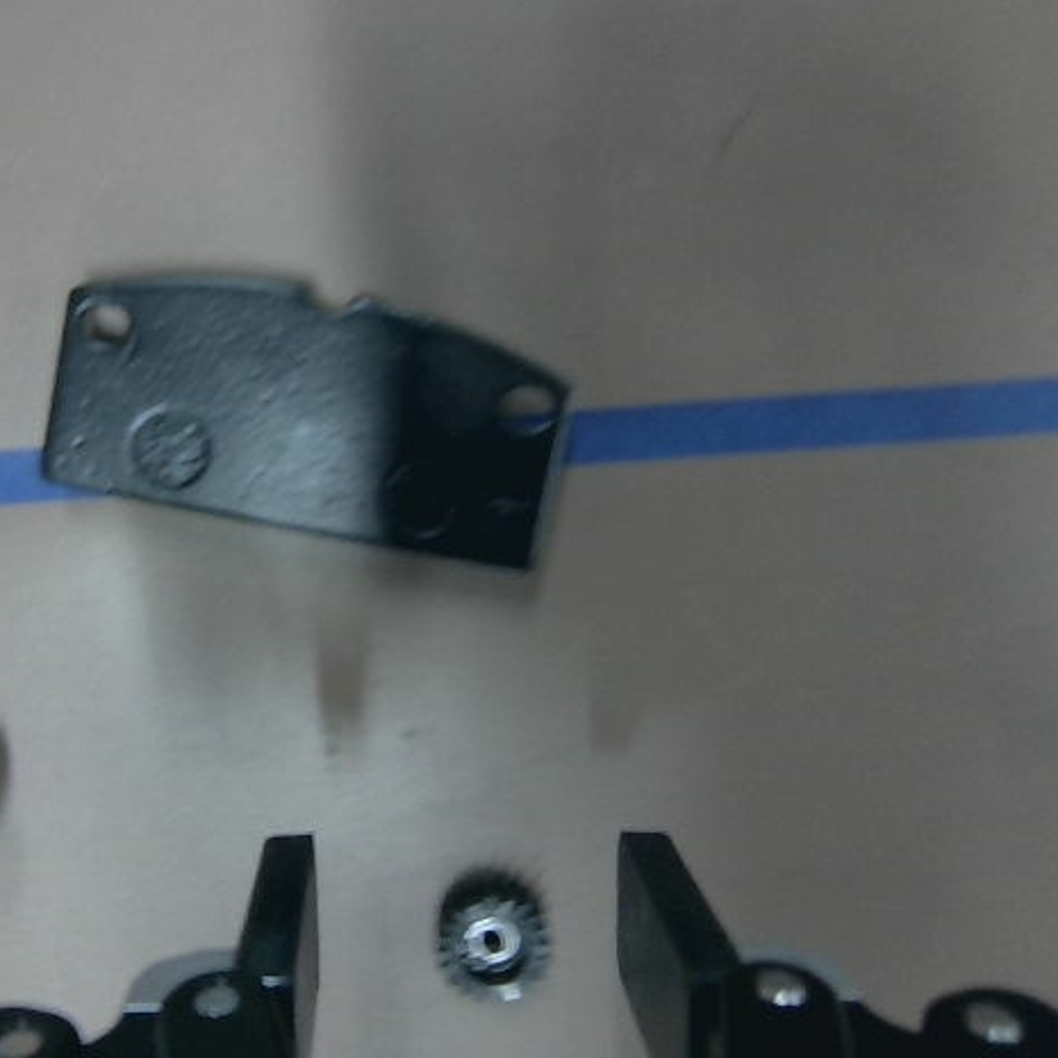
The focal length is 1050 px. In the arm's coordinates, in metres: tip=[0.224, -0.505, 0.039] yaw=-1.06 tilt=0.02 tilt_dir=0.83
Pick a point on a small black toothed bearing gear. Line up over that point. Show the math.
Small black toothed bearing gear: pixel (492, 915)
Going straight down, the gripper lands at: (452, 794)
Offset right in the picture ≈ 0.008 m
Offset up in the picture ≈ -0.025 m
Picture right, in the arm's axes = (cos(yaw), sin(yaw)) = (cos(-1.06), sin(-1.06)) = (0.489, -0.872)
Picture up, in the arm's axes = (-sin(yaw), cos(yaw)) = (0.872, 0.489)
Move = offset right × picture right + offset up × picture up = 0.008 × (0.489, -0.872) + (-0.025) × (0.872, 0.489) = (-0.018, -0.019) m
New position = tip + move = (0.224, -0.505) + (-0.018, -0.019) = (0.206, -0.524) m
Distance to move = √((-0.018)² + (-0.019)²) = 0.026 m
Lined up to begin with (within 0.02 m)? 0.026 ≥ 0.02, so no
